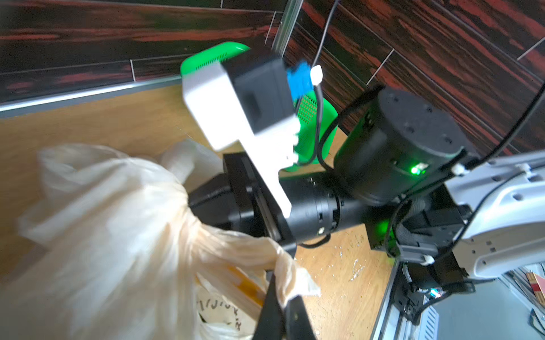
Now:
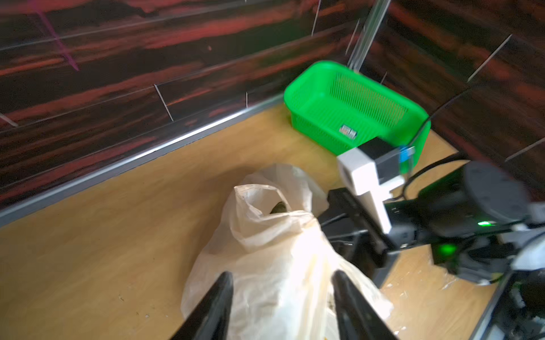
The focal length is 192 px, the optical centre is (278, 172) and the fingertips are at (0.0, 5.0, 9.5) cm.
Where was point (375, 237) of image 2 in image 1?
[270, 225]
